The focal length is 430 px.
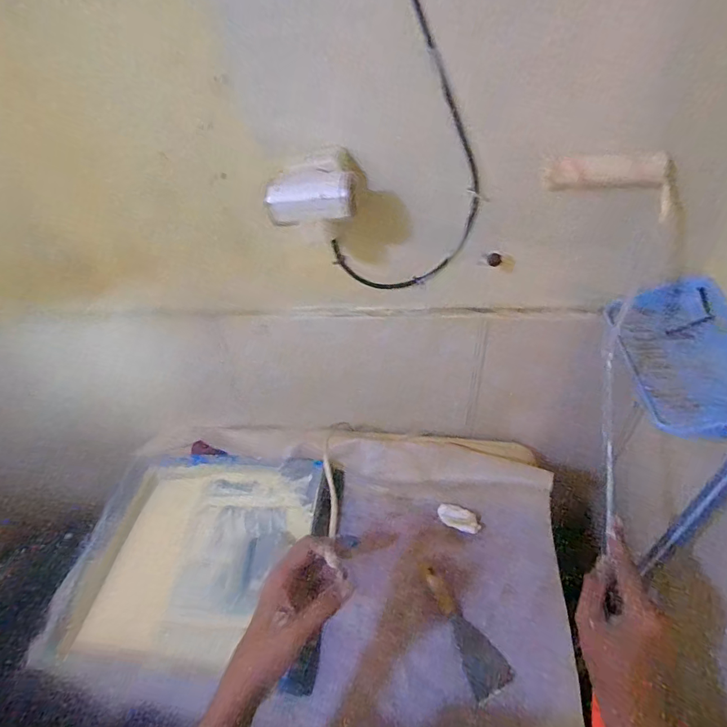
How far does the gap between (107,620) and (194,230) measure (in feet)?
1.747

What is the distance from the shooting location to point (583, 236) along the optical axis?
48.8 centimetres

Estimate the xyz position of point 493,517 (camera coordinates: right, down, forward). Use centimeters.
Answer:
(18.7, 22.2, 62.5)

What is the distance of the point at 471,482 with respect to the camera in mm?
652

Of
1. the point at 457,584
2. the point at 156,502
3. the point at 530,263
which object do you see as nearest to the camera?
the point at 530,263

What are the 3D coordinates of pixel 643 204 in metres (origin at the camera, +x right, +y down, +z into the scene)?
(0.288, -0.163, 0.446)

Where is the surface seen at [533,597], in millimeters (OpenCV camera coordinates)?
(227, 311, 577)

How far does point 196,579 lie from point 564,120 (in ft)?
2.388

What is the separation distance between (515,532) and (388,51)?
60.6cm

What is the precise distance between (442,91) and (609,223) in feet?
0.738

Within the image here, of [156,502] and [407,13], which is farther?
[156,502]

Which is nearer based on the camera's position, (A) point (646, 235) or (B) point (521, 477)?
(A) point (646, 235)

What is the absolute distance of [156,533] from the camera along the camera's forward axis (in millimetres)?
661

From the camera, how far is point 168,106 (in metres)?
0.454

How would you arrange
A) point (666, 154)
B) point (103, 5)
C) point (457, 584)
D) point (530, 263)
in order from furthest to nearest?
point (457, 584) > point (530, 263) > point (666, 154) > point (103, 5)

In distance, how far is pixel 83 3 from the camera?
0.373 metres

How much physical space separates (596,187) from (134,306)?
0.589 m

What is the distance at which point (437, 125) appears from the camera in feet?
1.480

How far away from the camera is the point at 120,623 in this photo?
583mm

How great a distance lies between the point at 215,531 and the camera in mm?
659

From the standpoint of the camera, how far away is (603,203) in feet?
1.513

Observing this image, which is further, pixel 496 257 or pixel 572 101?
pixel 496 257
